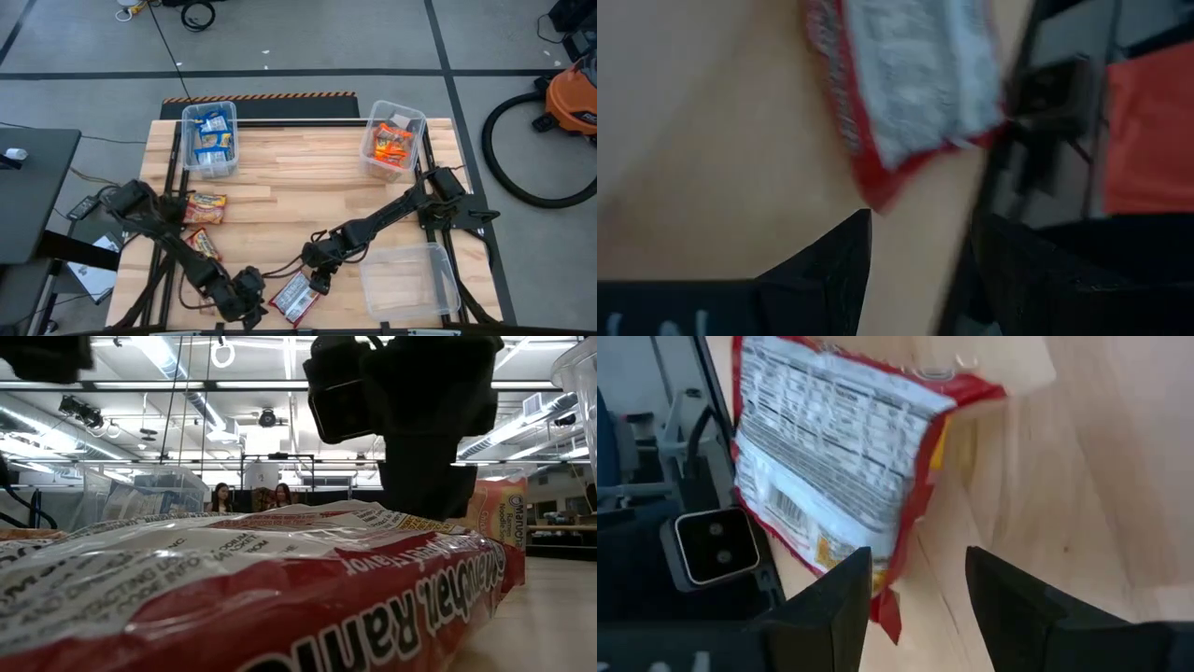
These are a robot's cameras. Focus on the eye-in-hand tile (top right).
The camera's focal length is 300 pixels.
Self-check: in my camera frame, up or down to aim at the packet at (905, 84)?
Up
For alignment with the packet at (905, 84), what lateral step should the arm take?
Left by 0.7 cm
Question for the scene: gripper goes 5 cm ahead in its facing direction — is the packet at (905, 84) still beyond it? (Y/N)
N
